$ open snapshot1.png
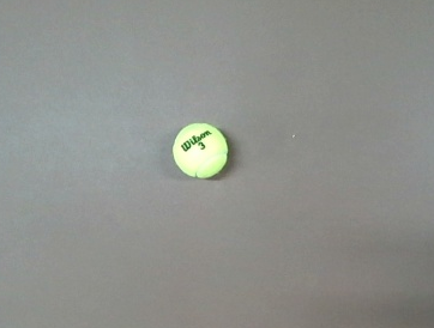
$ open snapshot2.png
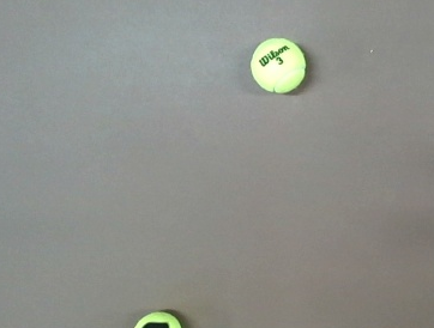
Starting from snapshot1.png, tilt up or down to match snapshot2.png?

down

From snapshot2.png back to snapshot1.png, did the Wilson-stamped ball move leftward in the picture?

yes

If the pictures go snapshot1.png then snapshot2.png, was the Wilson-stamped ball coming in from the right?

no

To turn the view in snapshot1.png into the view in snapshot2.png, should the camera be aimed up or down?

down

